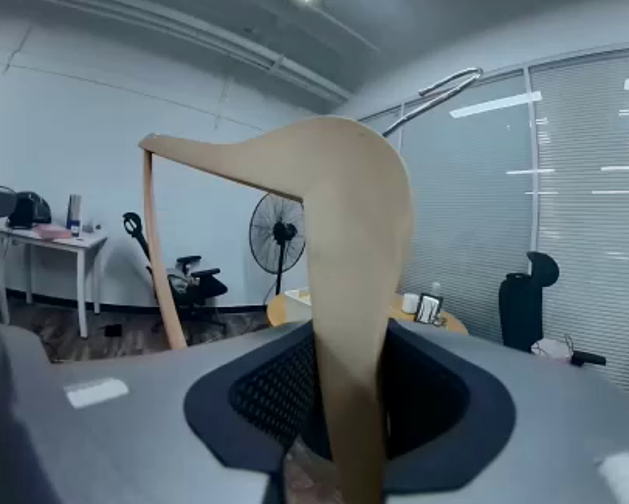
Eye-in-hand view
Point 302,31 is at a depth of 201 cm.
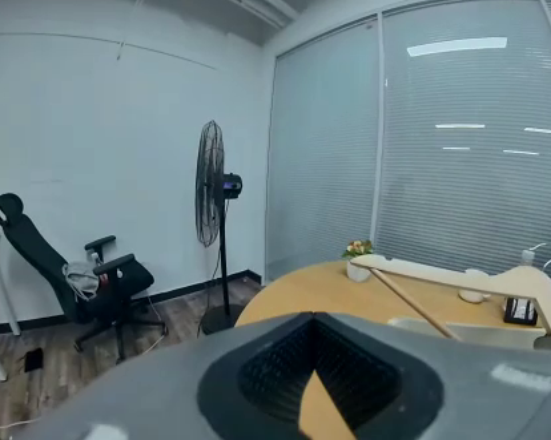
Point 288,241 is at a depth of 171 cm.
